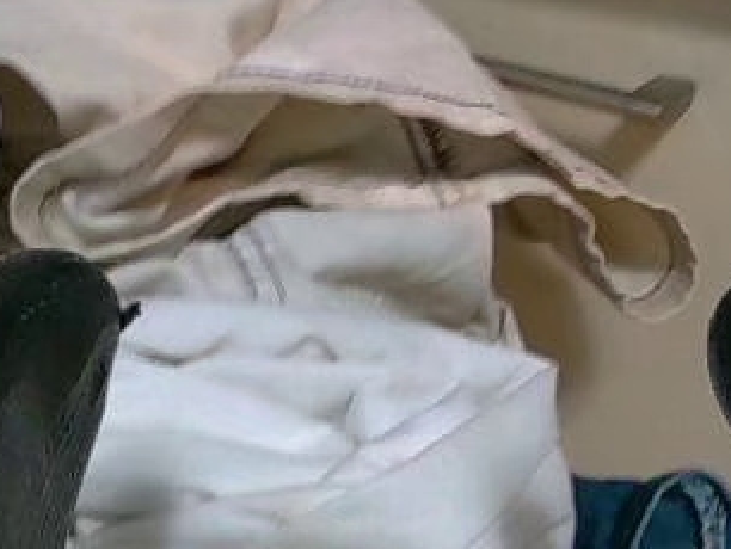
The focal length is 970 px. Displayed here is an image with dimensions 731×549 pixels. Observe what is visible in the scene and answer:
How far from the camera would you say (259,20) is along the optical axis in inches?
10.64

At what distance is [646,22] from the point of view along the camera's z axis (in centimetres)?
34.5

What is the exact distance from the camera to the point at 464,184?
278 millimetres

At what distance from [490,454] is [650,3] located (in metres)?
0.205

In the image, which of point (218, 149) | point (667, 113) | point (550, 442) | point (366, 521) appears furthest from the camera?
point (667, 113)

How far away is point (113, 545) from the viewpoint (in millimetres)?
179

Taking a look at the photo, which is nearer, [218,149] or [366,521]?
[366,521]

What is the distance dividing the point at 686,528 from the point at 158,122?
0.161 meters

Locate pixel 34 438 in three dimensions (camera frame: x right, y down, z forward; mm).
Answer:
(-27, 13, 79)

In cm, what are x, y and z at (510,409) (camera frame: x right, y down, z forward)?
(3.2, 3.0, 21.5)

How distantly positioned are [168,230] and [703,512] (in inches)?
5.77

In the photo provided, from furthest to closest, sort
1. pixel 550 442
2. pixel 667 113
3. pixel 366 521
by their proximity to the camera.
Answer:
pixel 667 113, pixel 550 442, pixel 366 521

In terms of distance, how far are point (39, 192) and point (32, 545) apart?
16.0 centimetres

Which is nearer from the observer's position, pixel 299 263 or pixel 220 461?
pixel 220 461

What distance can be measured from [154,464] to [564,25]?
0.818 feet

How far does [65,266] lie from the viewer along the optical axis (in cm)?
9.3

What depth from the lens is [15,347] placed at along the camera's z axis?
77 mm

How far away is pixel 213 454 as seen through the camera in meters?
0.197

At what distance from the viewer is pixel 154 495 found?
0.188 meters

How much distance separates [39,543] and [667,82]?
1.012 feet

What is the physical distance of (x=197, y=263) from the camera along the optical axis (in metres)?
0.240

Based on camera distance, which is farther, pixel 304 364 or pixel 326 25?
pixel 326 25

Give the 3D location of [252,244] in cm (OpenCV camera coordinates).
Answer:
(-2.9, -0.8, 24.7)
